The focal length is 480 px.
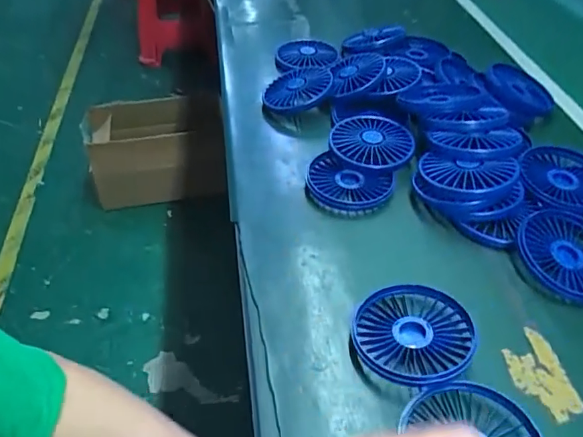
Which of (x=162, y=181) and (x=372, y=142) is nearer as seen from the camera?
(x=372, y=142)

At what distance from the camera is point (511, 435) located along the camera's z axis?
31.0 centimetres

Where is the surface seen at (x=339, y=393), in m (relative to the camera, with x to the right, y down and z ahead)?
(0.034, 0.123, 0.340)

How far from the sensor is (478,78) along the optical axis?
1.906ft

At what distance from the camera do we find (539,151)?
0.499 metres

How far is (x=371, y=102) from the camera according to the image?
1.844ft

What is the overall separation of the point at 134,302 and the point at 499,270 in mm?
950

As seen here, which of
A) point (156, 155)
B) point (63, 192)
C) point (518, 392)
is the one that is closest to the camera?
point (518, 392)

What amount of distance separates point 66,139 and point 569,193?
4.501 feet

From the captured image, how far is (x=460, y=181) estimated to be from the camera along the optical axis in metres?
0.440

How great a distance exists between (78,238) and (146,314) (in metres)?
0.316

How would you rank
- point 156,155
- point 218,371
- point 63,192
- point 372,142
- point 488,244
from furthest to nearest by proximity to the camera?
point 63,192 → point 156,155 → point 218,371 → point 372,142 → point 488,244

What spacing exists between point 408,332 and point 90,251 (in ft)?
3.571

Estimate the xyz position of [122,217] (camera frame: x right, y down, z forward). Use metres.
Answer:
(-0.472, -0.002, 1.334)

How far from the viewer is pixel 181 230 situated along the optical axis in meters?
1.332

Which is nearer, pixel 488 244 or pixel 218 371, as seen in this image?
pixel 488 244

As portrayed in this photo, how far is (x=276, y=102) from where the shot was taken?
0.571m

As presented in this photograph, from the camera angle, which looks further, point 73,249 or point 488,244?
point 73,249

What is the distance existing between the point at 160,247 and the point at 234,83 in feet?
2.481

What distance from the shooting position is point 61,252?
4.113 ft

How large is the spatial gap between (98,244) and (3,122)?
60.2cm

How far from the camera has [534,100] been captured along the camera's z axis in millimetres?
578

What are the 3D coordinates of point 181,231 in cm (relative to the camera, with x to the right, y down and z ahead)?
(-30.7, 3.5, 133.0)
